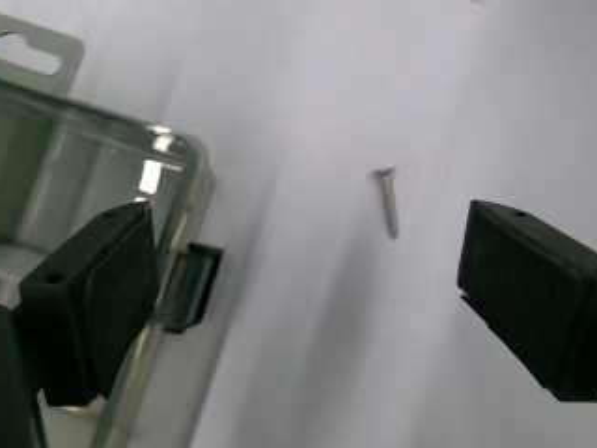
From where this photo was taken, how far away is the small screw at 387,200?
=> approximately 0.145 metres
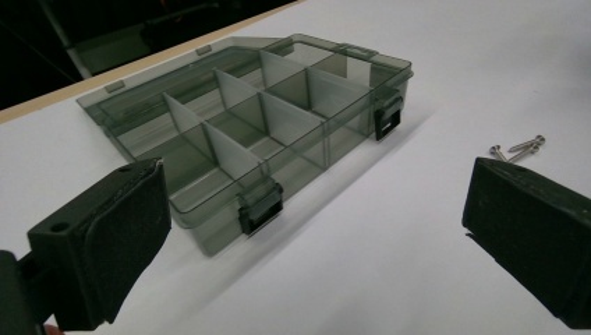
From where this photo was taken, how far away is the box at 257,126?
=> approximately 0.234 metres
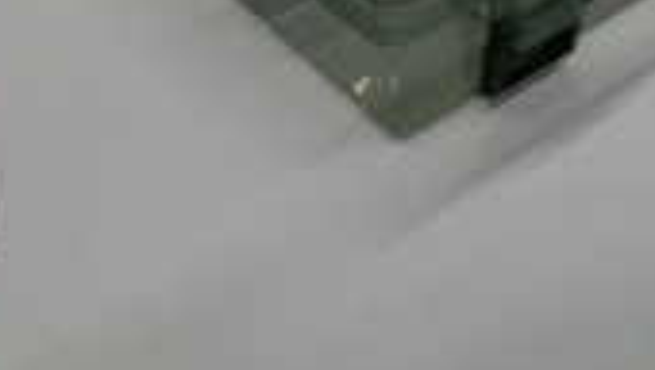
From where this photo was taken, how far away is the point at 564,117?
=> approximately 0.197 metres
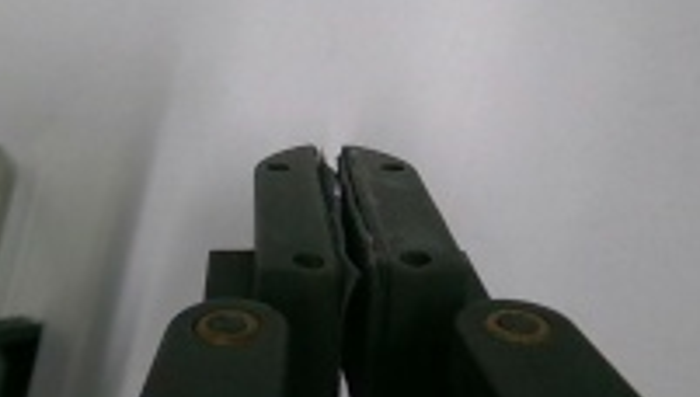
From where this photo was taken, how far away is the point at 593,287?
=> approximately 0.127 metres
